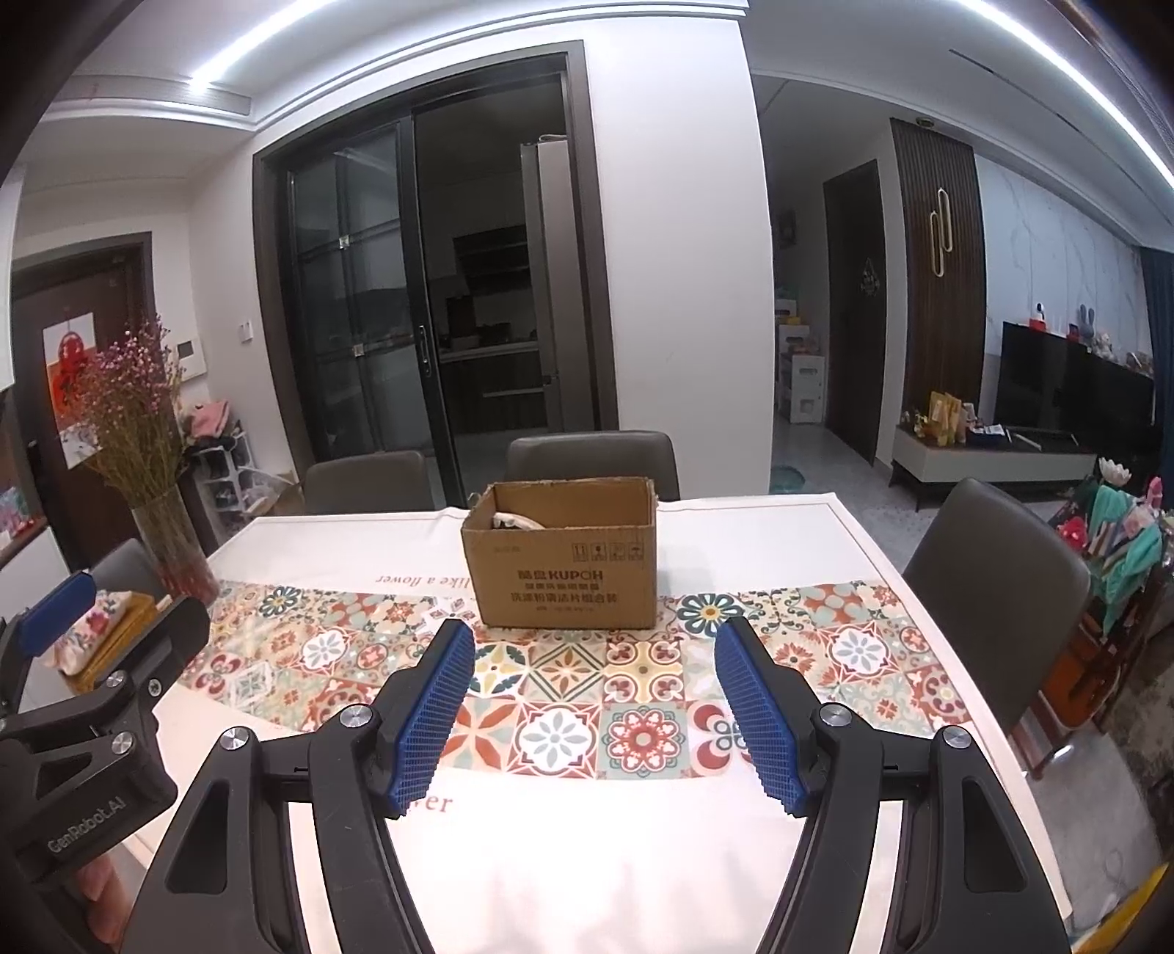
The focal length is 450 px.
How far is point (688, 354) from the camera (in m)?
1.55
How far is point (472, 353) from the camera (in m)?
3.54
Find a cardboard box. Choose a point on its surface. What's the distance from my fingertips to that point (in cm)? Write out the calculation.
Where the fingertips would meet: pixel (598, 630), depth ≈ 12.9 cm
Cardboard box: pixel (585, 571), depth ≈ 53.5 cm
Forward = object depth − fingertip depth = 53.5 − 12.9 = 40.6 cm
Right of the fingertips ≈ -1.2 cm
Down from the fingertips ≈ 4.1 cm
Distance = √(forward² + right² + down²) = √(40.6² + (-1.2)² + 4.1²) = 40.8 cm
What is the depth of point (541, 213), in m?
1.56
